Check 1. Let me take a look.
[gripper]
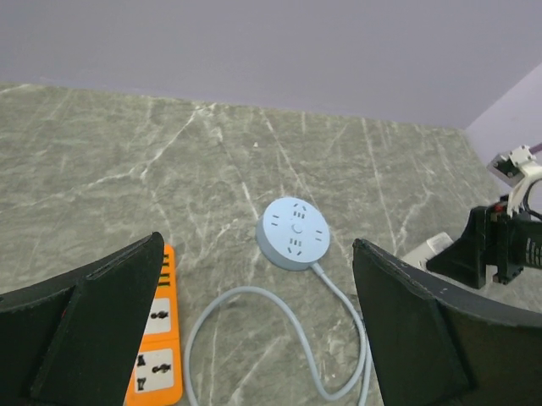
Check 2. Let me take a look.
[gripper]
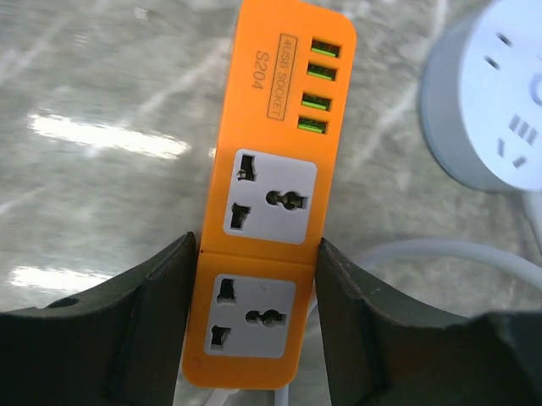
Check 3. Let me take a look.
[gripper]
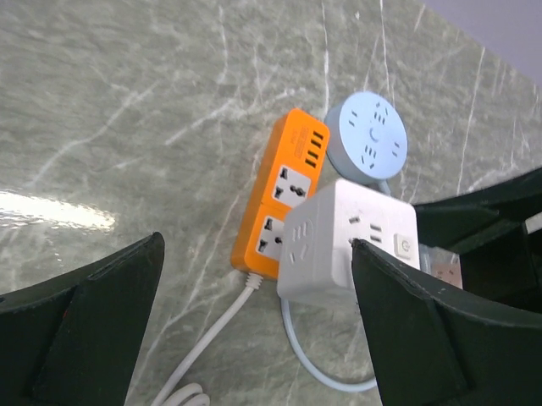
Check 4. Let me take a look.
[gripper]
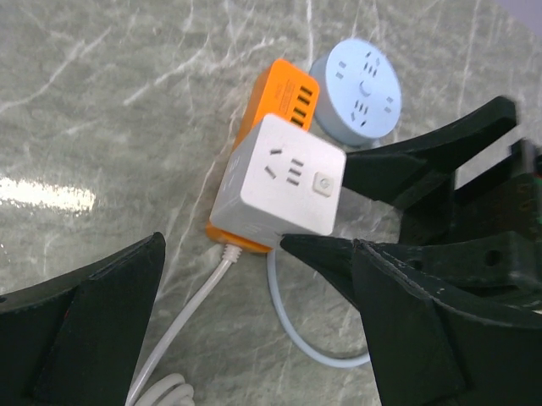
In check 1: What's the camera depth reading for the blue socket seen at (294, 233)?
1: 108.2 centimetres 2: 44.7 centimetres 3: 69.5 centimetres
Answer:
2
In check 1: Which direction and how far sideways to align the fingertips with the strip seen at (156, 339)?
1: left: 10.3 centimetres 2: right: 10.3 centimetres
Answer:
1
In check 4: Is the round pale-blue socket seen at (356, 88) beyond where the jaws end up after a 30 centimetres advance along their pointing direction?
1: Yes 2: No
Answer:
2
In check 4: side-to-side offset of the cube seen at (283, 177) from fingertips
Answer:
Right: 1.3 centimetres.
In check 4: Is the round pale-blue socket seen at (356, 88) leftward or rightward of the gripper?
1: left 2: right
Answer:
2
